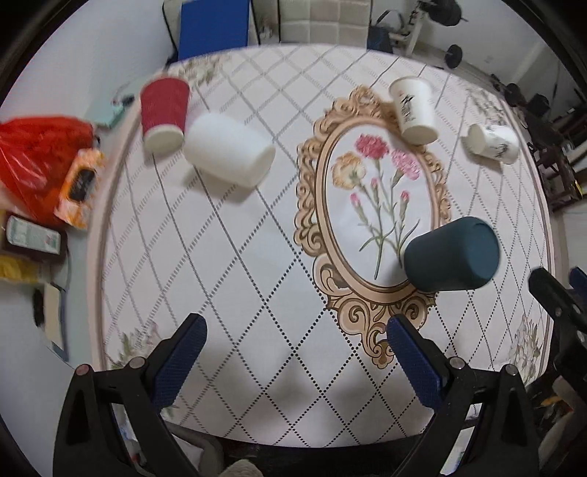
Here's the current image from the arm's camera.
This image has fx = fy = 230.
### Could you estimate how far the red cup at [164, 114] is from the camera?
23.1 cm

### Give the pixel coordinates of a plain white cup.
[229, 149]

